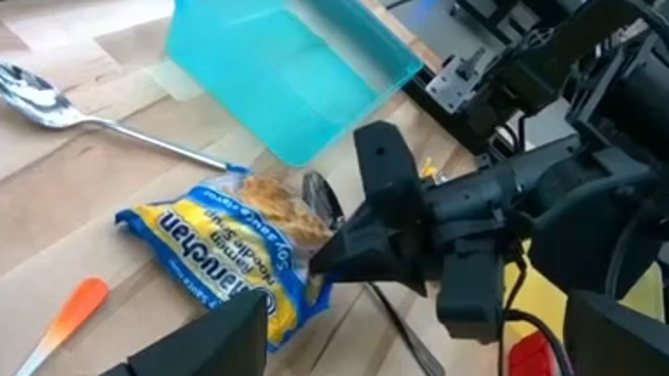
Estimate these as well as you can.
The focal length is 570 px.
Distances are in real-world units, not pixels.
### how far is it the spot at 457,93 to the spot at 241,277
around 51.5 cm

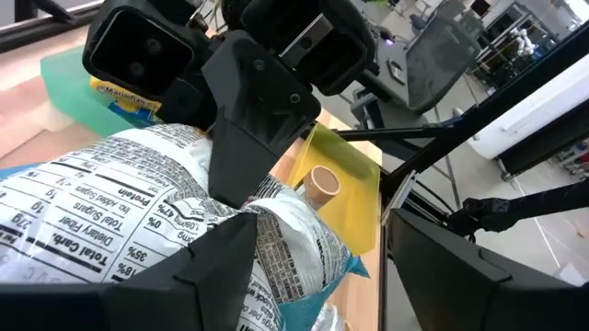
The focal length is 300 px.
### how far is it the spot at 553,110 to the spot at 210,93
around 490.4 cm

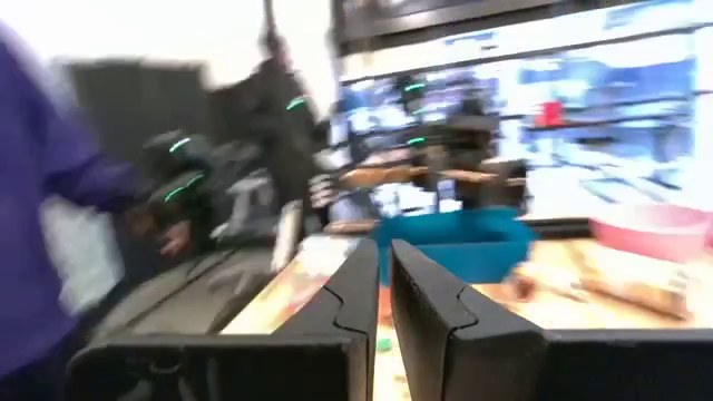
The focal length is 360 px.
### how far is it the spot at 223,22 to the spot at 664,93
around 382.8 cm

